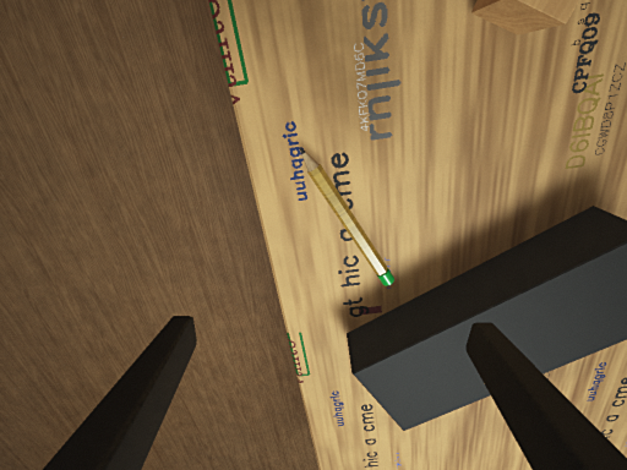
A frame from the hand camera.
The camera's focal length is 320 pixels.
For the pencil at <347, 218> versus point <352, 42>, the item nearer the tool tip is the pencil at <347, 218>.
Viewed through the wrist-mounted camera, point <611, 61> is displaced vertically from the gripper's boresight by 10.0 centimeters up.
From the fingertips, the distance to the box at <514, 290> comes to 12.5 centimeters.
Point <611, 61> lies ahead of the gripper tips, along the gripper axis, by 9.0 centimeters.
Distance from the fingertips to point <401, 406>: 13.8 centimeters.
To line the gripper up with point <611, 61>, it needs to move 14.7 centimeters to the right.
